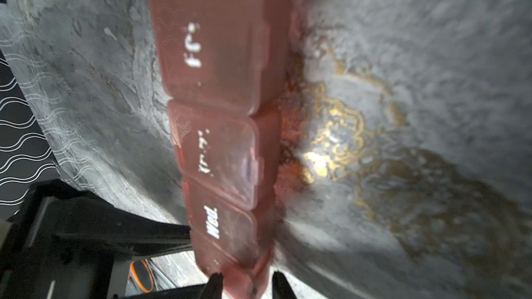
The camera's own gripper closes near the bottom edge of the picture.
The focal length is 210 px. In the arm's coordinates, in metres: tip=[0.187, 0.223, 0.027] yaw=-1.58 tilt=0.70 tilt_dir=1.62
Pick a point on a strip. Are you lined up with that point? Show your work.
Strip: at (243, 284)
Where the gripper would land if it went straight down: (245, 284)
Offset right in the picture ≈ 0.003 m
Offset up in the picture ≈ 0.008 m
Picture right, in the arm's axes = (cos(yaw), sin(yaw)) = (cos(-1.58), sin(-1.58)) = (-0.009, -1.000)
Picture up, in the arm's axes = (-sin(yaw), cos(yaw)) = (1.000, -0.009)
Move = offset right * picture right + offset up * picture up = 0.003 * (-0.009, -1.000) + 0.008 * (1.000, -0.009) = (0.008, -0.003) m
Target = tip + move = (0.187, 0.223) + (0.008, -0.003) = (0.195, 0.220) m
Length of the move = sqrt(0.008^2 + (-0.003)^2) = 0.009 m
Lined up (within 0.02 m)? 0.009 < 0.02, so yes
